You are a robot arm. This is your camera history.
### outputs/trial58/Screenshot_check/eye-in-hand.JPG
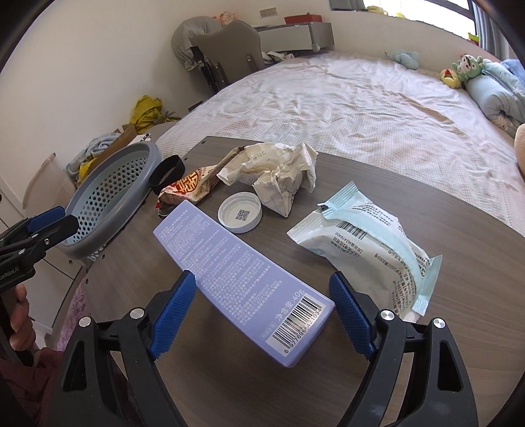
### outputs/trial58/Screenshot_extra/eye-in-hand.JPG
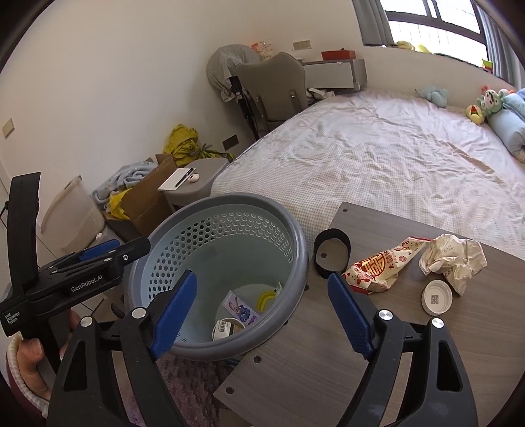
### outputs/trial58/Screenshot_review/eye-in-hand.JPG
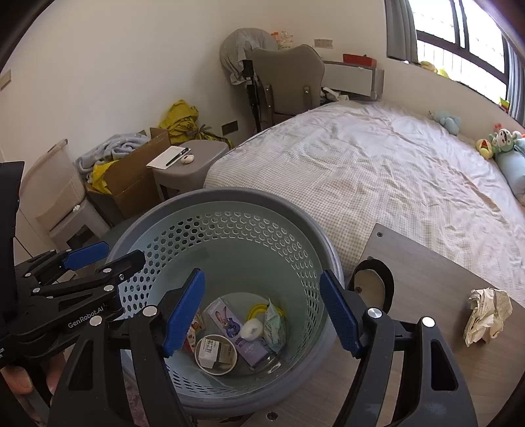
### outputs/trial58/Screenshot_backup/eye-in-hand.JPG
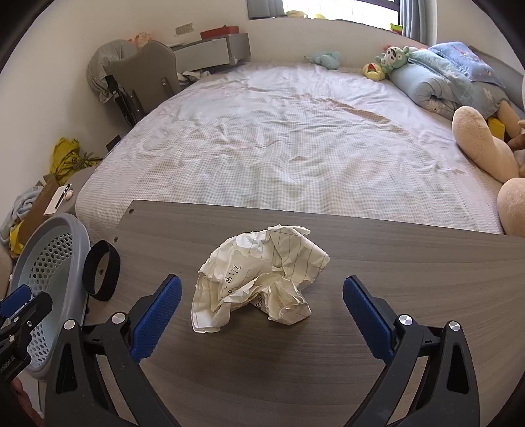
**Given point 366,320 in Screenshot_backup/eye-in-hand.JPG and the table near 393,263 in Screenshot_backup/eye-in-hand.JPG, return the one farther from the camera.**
the table near 393,263 in Screenshot_backup/eye-in-hand.JPG

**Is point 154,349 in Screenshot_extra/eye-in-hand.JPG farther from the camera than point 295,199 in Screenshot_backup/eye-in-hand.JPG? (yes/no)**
no

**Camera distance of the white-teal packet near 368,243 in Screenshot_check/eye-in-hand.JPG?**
4.2in

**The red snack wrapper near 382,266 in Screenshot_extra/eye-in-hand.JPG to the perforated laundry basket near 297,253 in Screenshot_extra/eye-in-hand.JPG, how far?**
4.0in

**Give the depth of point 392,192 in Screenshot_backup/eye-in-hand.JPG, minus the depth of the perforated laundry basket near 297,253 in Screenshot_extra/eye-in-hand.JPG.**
3.7in

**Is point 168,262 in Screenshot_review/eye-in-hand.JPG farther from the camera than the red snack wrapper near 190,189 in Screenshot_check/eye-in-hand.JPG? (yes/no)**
yes

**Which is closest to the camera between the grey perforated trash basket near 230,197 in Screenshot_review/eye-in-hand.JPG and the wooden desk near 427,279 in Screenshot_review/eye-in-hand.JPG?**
the wooden desk

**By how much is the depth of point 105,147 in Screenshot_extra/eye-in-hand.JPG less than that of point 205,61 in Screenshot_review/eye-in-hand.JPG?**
6.2in

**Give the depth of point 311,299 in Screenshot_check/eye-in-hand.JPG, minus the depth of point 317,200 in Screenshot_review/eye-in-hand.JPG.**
-12.8in

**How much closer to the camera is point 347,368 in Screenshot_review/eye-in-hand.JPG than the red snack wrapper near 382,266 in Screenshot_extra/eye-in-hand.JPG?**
2.5in

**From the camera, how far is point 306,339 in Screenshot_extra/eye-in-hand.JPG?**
6.9in

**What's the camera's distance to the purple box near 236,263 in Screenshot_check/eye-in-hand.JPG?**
4.8in

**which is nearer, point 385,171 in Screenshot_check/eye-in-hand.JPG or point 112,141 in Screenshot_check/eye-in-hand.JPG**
point 385,171 in Screenshot_check/eye-in-hand.JPG

